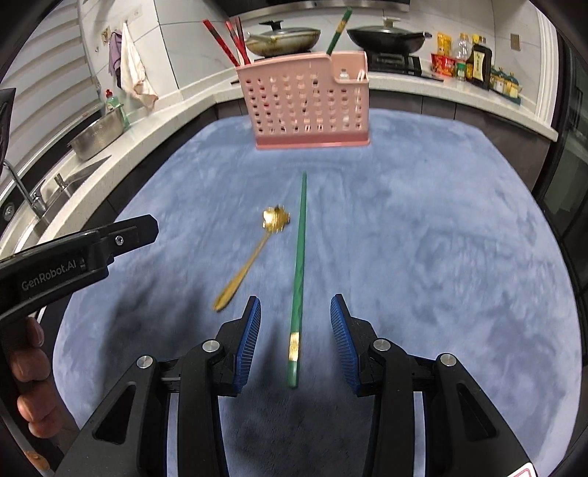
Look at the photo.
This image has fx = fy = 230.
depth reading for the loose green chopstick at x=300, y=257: 0.204 m
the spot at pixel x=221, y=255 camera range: 0.221 m
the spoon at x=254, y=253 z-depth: 0.216 m
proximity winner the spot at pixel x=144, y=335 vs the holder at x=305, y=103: the spot at pixel x=144, y=335
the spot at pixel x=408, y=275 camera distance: 0.176 m
